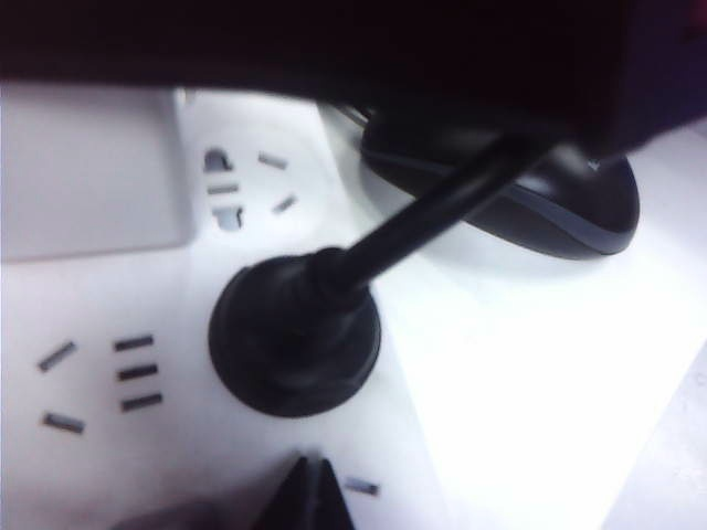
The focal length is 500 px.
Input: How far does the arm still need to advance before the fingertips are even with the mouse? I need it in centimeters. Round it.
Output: 9
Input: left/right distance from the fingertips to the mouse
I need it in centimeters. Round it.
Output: 8 to the right
